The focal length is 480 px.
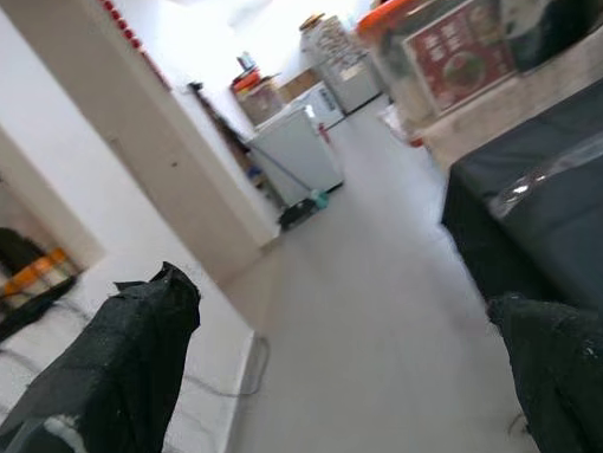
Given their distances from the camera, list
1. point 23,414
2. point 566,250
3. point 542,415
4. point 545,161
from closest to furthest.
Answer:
point 23,414 → point 542,415 → point 566,250 → point 545,161

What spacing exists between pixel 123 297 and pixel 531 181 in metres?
0.65

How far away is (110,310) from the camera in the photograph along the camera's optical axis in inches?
3.17

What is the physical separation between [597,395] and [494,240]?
23.46 inches

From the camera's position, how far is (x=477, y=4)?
1037 mm

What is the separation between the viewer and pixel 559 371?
7.7 cm

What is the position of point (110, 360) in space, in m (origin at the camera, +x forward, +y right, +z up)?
(0.068, -0.027, -0.019)

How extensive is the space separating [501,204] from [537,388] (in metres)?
0.59

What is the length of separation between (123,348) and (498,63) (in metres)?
1.16

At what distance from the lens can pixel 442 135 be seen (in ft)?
3.59

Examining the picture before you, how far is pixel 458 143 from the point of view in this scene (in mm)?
1088

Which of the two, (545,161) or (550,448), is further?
(545,161)

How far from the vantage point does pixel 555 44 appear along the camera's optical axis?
103.6cm

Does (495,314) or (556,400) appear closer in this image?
(556,400)

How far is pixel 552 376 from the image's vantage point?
0.08m

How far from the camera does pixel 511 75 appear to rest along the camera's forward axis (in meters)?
1.06

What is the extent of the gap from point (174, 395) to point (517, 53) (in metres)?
1.15

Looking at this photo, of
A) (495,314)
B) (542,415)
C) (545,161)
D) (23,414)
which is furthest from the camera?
(545,161)

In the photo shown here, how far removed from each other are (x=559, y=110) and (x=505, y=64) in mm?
281

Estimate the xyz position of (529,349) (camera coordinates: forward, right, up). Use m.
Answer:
(0.088, 0.043, -0.023)

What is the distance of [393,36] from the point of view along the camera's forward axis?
3.548 ft

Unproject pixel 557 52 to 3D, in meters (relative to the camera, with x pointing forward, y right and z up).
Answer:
(1.038, 0.559, 0.379)
